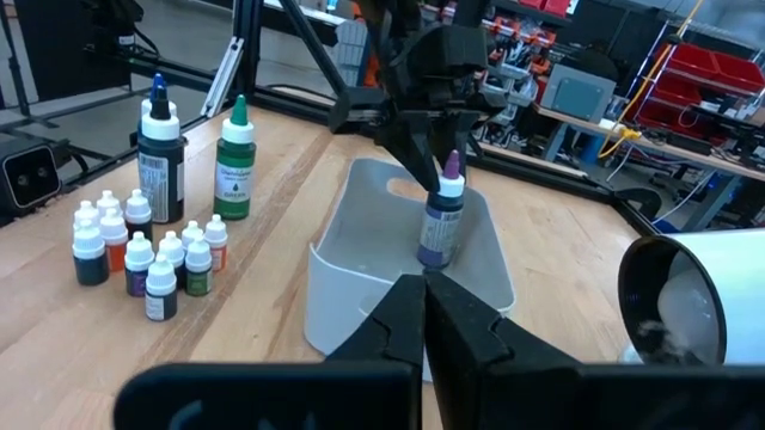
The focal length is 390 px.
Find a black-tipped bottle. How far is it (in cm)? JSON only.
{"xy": [160, 143], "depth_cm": 31.7}
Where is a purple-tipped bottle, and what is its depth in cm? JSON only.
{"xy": [445, 203], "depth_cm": 35.5}
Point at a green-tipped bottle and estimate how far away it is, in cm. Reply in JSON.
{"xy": [234, 166], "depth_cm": 35.8}
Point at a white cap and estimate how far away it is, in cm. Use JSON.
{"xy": [160, 280], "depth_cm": 25.0}
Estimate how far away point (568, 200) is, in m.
0.694
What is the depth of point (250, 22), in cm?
63.3
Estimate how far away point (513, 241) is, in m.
0.502
